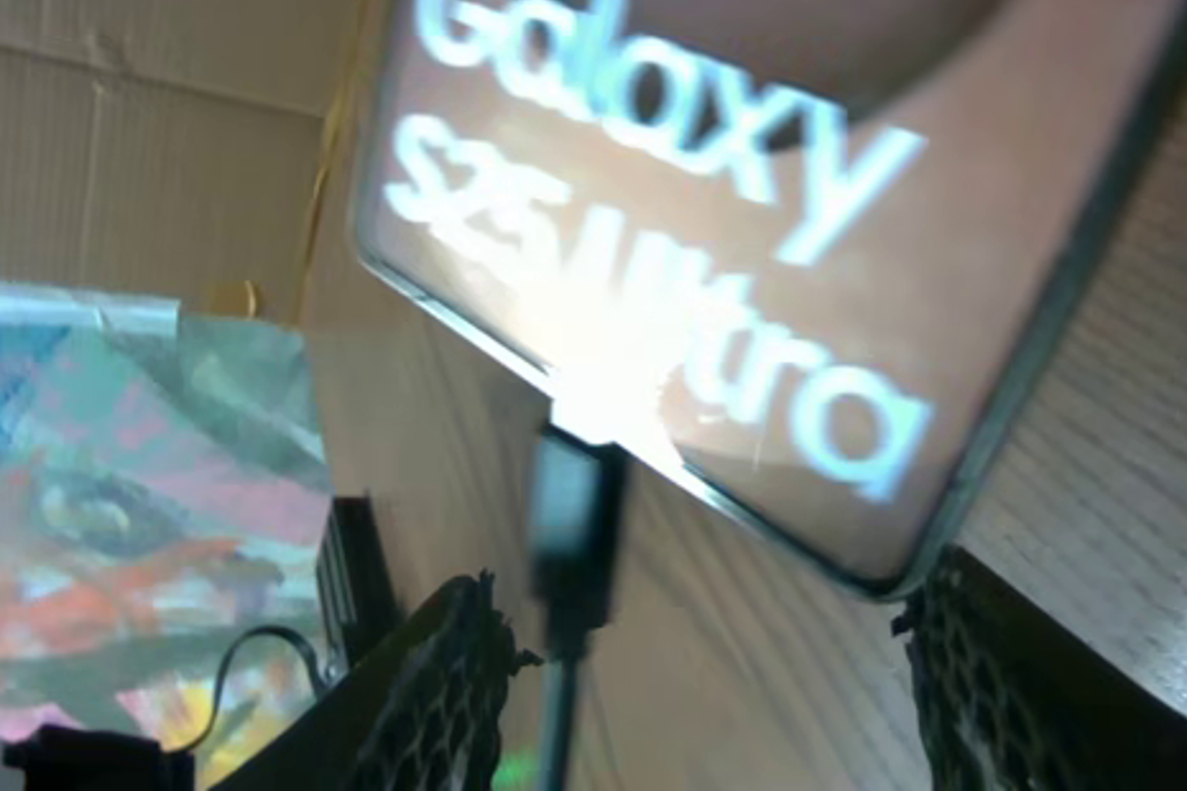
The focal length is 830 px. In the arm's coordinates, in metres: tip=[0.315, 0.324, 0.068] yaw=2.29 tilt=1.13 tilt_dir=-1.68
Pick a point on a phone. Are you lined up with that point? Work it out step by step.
Phone: pixel (772, 93)
Going straight down, the gripper lands at: (1061, 617)
Offset right in the picture ≈ 0.040 m (as if seen from straight overhead; perspective puts the point's pixel left of the landing spot)
Offset up in the picture ≈ 0.043 m
Picture right, in the arm's axes = (cos(yaw), sin(yaw)) = (cos(2.29), sin(2.29)) = (-0.659, 0.752)
Picture up, in the arm's axes = (-sin(yaw), cos(yaw)) = (-0.752, -0.659)
Move = offset right × picture right + offset up × picture up = 0.040 × (-0.659, 0.752) + 0.043 × (-0.752, -0.659) = (-0.059, 0.002) m
New position = tip + move = (0.315, 0.324) + (-0.059, 0.002) = (0.256, 0.326) m
Length of the move = √((-0.059)² + 0.002²) = 0.059 m
Lined up (within 0.02 m)? 0.059 ≥ 0.02, so no
